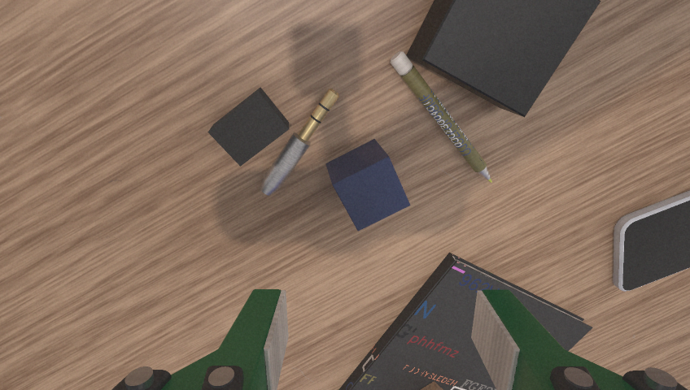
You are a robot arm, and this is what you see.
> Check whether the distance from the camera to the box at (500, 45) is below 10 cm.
no
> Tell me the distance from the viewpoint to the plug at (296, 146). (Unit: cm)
18.3 cm
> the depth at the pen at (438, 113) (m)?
0.190 m
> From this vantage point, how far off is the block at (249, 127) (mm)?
170 mm
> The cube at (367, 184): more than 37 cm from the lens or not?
no
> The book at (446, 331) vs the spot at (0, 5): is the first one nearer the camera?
no
